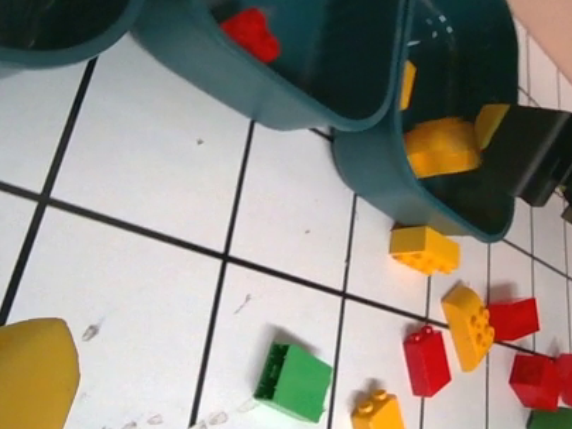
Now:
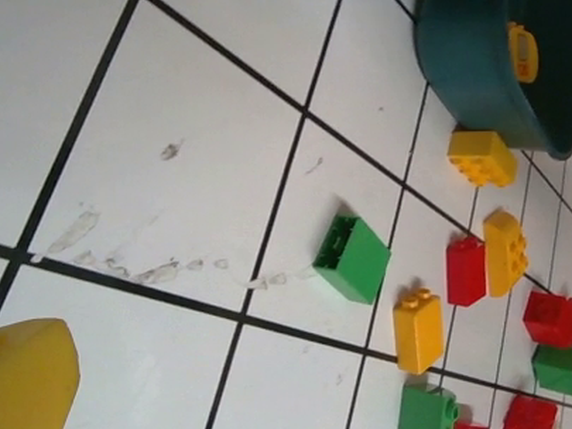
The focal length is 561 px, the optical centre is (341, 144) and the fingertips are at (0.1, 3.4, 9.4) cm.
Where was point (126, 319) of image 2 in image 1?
out of view
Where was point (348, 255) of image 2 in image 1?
[283, 382]
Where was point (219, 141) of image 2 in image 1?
[140, 309]
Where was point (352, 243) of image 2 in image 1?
[286, 370]
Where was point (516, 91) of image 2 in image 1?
[424, 193]
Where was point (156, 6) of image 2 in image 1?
[62, 209]
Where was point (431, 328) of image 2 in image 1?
[391, 428]
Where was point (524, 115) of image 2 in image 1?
[441, 210]
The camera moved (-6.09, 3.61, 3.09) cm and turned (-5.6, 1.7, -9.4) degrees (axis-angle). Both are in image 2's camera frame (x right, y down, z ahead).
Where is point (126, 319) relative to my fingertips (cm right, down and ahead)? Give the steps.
Match in image 1: out of view, so can't triangulate
Depth by eye: about 19.9 cm
Right of the camera = (x - centre x) * depth / focal length = (126 - 341) * 19.9 / 561 = -7.6 cm
Down from the camera = (y - centre y) * depth / focal length = (319 - 144) * 19.9 / 561 = 6.2 cm
Offset = (right, down, depth) - fingertips = (-7.6, 6.2, 19.9) - (0.1, 3.4, 9.4) = (-7.7, 2.8, 10.5) cm
Would the fingertips close on that exact spot? no
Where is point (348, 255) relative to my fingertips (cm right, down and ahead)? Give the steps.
Match in image 1: (283, 382)
Lens distortion: small
Without the rotation = (283, 382) rotated by (5.6, -1.7, 9.4) degrees = (236, 307)
Parallax in x = 236 - 348 = -112 px
Pixels from centre = 236 - 341 = -105 px
Depth = (focal length * move right - pixels from centre * move ahead) / parallax = (561 * (-6.09) - (-105) * 3.09) / (-112) = (-3416.49 - (-324.45)) / (-112) = -3092.04 / (-112) = 27.6 cm
Right of the camera = (x - centre x) * depth / focal length = (348 - 341) * 27.6 / 561 = 0.3 cm
Down from the camera = (y - centre y) * depth / focal length = (255 - 144) * 27.6 / 561 = 5.5 cm
Offset = (right, down, depth) - fingertips = (0.3, 5.5, 27.6) - (0.1, 3.4, 9.4) = (0.2, 2.1, 18.2) cm
Would the fingertips close on that exact spot? no
